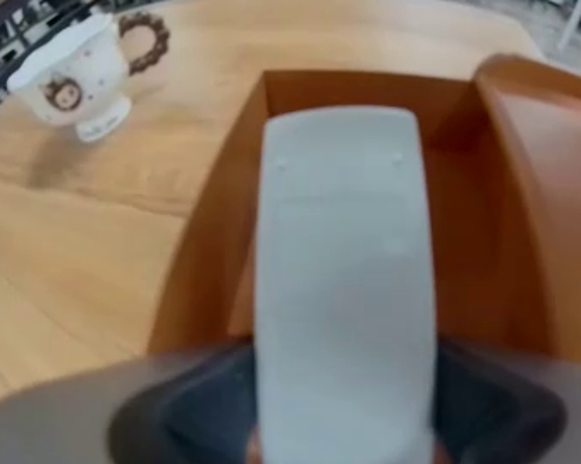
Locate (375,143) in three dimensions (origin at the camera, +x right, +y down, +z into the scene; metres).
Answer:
(0.028, -0.030, 0.080)

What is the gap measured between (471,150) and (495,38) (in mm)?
269

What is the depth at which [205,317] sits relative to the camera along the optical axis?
0.107m

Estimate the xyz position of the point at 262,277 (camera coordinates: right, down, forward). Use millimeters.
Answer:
(-9, 14, 82)

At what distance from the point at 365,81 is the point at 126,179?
18.4 centimetres

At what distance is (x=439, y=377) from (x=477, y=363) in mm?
19

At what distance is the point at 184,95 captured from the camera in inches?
8.88

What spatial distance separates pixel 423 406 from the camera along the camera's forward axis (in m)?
0.067

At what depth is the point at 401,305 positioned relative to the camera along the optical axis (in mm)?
73

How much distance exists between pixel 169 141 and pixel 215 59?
0.128 metres

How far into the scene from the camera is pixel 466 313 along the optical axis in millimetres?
106

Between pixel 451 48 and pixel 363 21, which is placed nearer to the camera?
pixel 451 48

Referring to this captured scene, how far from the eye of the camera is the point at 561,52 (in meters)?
1.241

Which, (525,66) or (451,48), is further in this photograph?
(451,48)

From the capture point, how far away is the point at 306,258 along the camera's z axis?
80mm

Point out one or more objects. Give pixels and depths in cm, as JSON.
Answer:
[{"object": "remote control", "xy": [346, 265], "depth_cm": 7.7}, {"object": "container", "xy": [578, 196], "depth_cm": 5.9}]

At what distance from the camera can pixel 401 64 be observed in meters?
0.205

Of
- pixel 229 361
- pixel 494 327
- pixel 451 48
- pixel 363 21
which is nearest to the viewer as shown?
pixel 229 361
